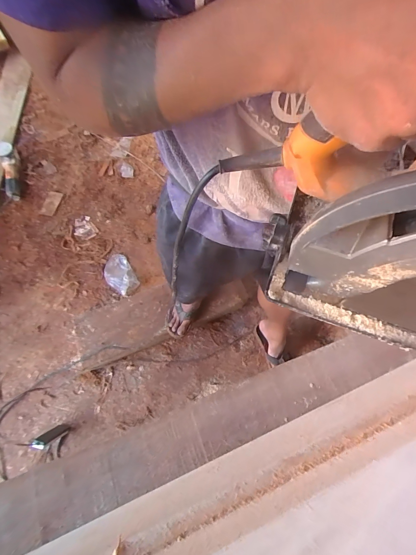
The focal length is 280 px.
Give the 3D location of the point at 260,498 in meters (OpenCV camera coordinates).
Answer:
(0.039, 0.165, 0.213)

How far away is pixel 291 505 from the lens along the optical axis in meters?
0.177

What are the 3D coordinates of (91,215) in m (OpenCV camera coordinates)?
(-0.596, -0.319, 1.461)

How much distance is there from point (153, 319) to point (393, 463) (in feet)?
3.337

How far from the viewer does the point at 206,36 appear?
0.576 feet

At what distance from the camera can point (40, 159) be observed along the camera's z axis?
1.620 m

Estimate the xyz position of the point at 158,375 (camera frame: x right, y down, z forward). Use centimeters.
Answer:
(-20.3, 39.9, 116.0)

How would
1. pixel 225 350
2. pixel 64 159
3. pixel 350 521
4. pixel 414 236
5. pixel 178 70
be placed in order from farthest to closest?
pixel 64 159 > pixel 225 350 > pixel 178 70 > pixel 350 521 > pixel 414 236

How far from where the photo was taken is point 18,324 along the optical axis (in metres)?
1.292

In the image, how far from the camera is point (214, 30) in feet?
0.564

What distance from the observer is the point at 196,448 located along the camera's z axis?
0.339 meters

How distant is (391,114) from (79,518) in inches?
17.52

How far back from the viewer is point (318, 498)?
17.6 centimetres

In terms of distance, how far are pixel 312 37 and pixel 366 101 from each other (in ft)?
0.141

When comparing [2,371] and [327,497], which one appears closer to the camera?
[327,497]

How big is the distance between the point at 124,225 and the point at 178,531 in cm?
137.6

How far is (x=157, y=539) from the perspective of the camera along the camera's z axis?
0.202m

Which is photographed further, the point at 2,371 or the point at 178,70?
the point at 2,371

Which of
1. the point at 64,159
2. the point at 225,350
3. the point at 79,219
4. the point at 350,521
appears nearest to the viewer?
the point at 350,521

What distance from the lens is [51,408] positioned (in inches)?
44.33

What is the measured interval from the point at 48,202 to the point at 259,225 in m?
1.429

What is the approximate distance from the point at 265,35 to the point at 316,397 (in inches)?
14.43

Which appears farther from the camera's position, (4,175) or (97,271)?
(4,175)
